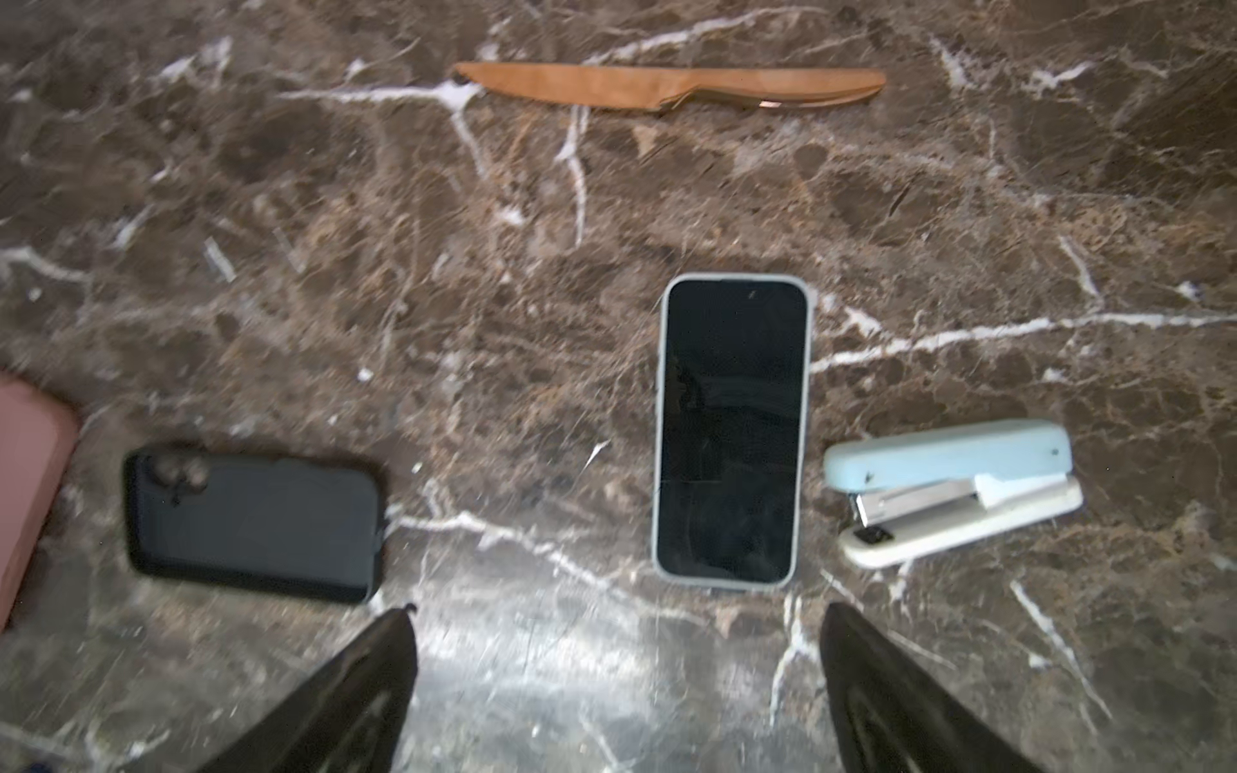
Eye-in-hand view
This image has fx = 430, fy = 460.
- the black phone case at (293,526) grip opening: 0.08 metres
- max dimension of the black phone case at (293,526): 0.16 metres
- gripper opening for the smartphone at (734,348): 0.07 metres
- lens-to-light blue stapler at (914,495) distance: 0.20 metres
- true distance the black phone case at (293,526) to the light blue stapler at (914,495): 0.33 metres
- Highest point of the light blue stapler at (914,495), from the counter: 0.03 metres
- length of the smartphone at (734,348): 0.15 metres
